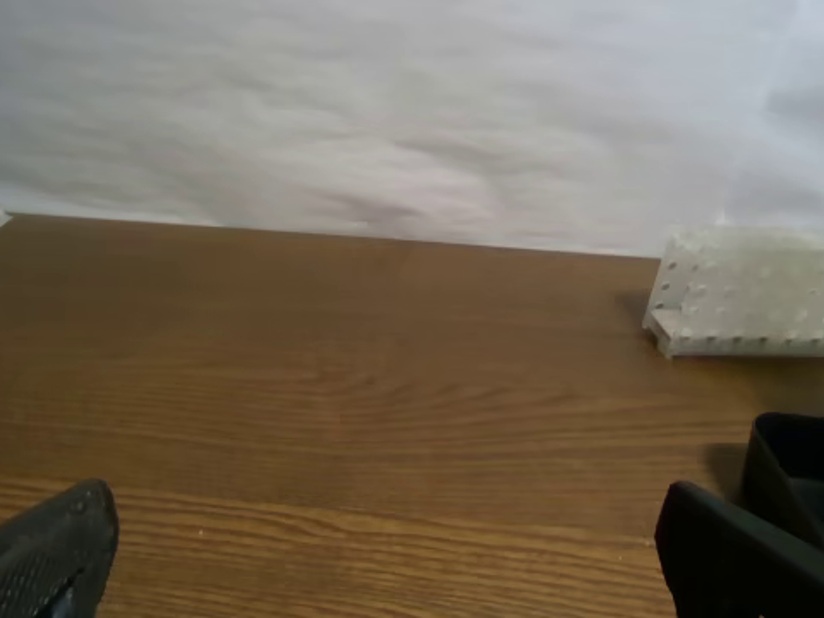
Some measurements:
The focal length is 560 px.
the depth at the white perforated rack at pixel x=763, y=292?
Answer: About 42.3 cm
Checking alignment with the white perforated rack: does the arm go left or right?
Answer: Right
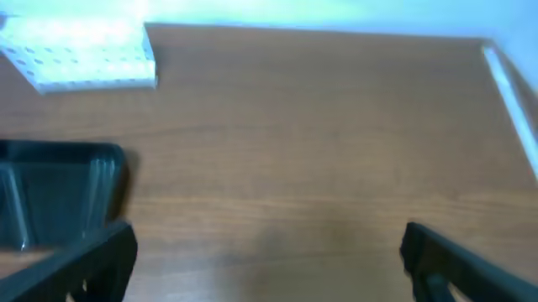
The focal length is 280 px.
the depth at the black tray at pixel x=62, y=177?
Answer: About 35.3 cm
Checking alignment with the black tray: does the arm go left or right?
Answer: Left
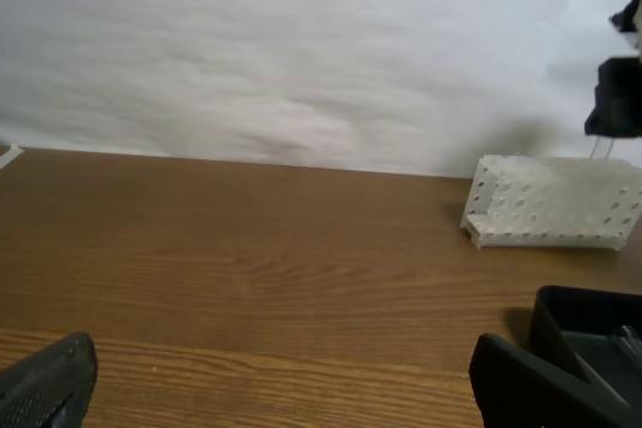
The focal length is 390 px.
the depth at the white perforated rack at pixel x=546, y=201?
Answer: About 42.2 cm
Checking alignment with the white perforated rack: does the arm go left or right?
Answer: Right
